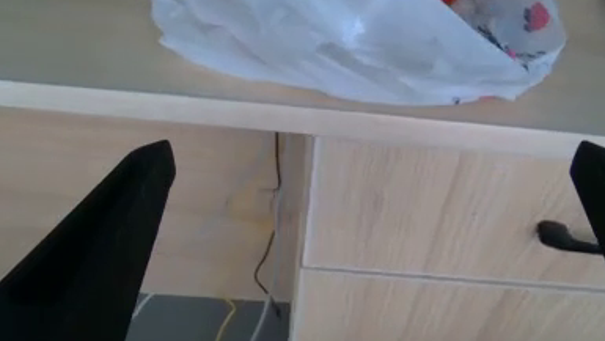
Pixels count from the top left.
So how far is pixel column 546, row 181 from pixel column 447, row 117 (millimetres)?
90 millimetres

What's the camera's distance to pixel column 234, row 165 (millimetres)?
946 millimetres

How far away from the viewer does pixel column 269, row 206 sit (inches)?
39.6 inches

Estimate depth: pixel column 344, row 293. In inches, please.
16.7 inches

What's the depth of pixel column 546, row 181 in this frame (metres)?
0.330 metres

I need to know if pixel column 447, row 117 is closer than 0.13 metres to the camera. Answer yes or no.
no

